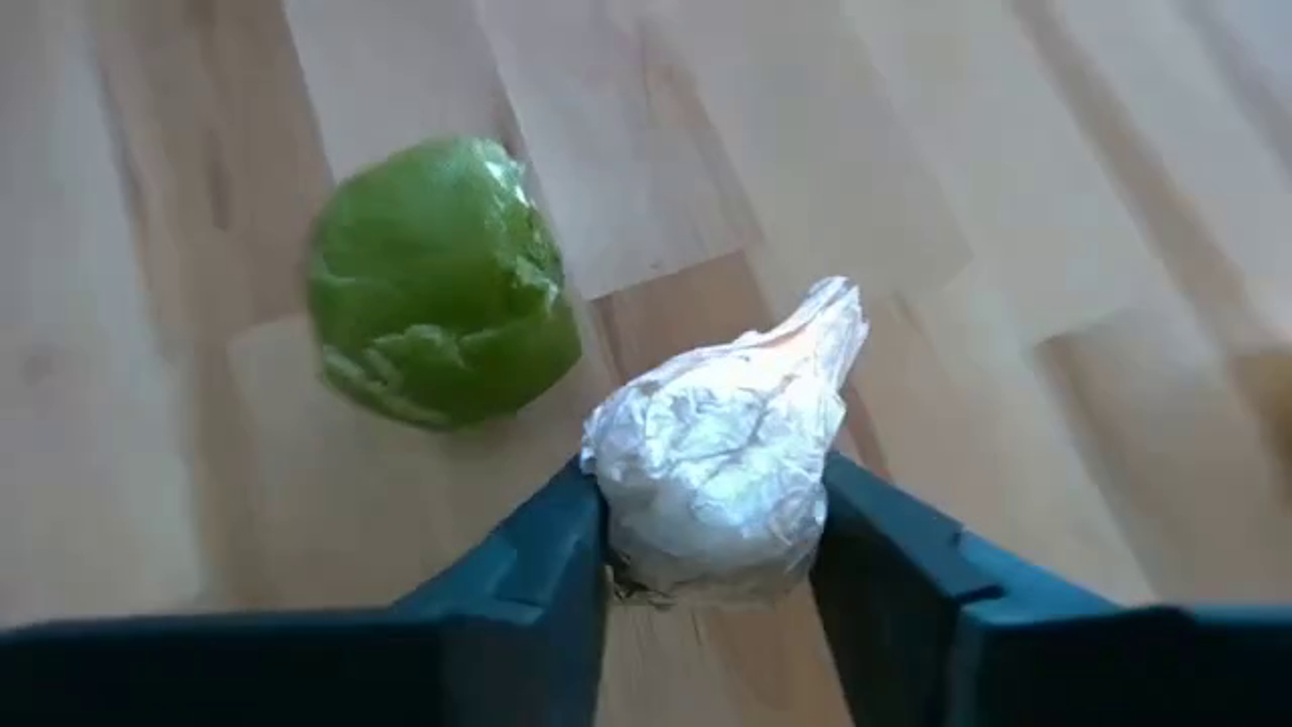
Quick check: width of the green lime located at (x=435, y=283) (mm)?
41 mm
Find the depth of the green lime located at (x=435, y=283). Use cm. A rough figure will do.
10 cm
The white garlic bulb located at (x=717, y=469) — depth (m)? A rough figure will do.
0.09 m
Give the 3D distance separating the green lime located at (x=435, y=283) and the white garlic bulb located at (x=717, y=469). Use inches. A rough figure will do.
2 in
